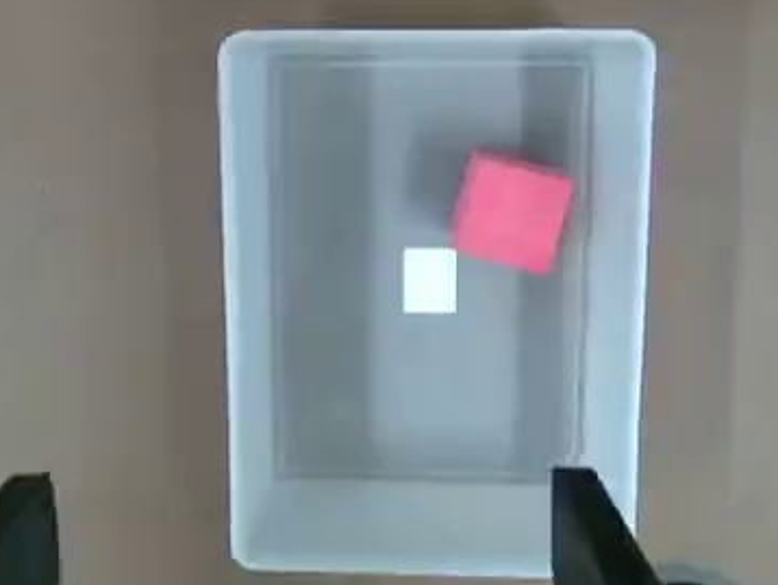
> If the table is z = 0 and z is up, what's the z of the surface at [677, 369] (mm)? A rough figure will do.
approximately 0 mm
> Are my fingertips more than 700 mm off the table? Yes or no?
no
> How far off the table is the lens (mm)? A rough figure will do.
approximately 566 mm
